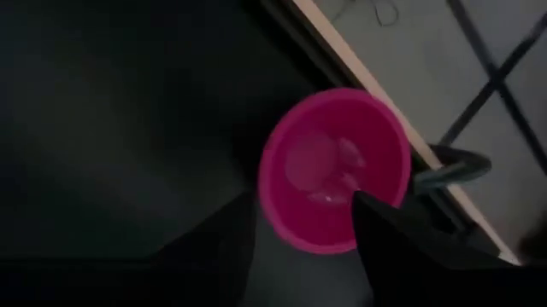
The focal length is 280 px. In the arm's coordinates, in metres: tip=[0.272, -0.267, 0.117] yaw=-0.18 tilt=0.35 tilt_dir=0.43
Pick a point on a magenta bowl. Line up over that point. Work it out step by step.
Magenta bowl: pixel (329, 162)
Spot straight below the gripper: (266, 172)
Gap right in the image ≈ 0.065 m
Gap up in the image ≈ -0.007 m, ignoring height (the point only appears above the landing spot because of the viewpoint)
Image right, in the arm's axes = (cos(yaw), sin(yaw)) = (cos(-0.18), sin(-0.18)) = (0.984, -0.179)
Image up, in the arm's axes = (-sin(yaw), cos(yaw)) = (0.179, 0.984)
Move = gap right × image right + gap up × image up = 0.065 × (0.984, -0.179) + (-0.007) × (0.179, 0.984) = (0.063, -0.019) m
Target = tip + move = (0.272, -0.267) + (0.063, -0.019) = (0.335, -0.286) m
Length of the move = √(0.063² + (-0.019)²) = 0.066 m
Lined up before moving (within 0.02 m)? 0.066 ≥ 0.02, so no
